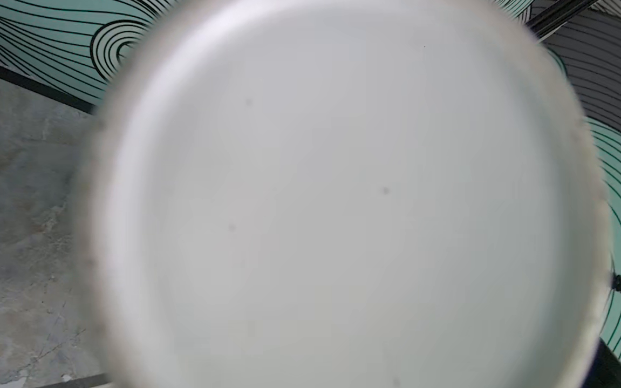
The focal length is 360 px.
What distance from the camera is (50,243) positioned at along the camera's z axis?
0.370 metres

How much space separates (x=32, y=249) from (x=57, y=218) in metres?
0.044

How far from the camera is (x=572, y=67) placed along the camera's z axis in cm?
70.0

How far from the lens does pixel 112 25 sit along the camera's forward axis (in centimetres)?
47.3

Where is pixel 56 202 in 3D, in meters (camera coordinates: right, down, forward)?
(-0.269, 0.010, 0.399)

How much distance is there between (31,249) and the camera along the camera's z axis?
352 millimetres

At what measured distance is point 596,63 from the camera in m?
0.682

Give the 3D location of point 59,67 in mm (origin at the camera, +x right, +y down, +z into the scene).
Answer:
(-310, -143, 485)

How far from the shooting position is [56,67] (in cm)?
48.3

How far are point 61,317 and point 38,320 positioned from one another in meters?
0.019

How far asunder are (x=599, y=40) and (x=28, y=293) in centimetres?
93.4

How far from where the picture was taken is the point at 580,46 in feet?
2.303

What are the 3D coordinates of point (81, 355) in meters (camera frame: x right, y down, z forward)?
(-0.214, 0.143, 0.334)

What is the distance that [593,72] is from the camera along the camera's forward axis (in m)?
0.681

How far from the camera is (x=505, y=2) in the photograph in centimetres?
67.0
